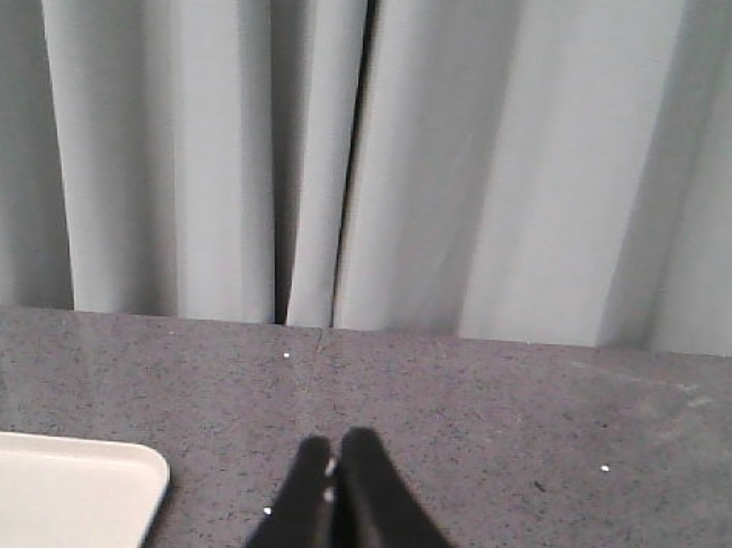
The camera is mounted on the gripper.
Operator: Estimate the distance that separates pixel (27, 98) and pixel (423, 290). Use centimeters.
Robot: Roughly 38.7 centimeters in a straight line.
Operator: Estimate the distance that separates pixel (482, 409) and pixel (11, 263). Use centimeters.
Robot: Roughly 45.2 centimeters in a straight line.
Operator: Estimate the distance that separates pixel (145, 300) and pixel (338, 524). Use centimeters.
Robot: Roughly 66.5 centimeters in a straight line.
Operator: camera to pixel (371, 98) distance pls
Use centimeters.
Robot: I'd estimate 60.7 centimeters.
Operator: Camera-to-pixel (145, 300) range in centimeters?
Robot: About 72.2 centimeters.
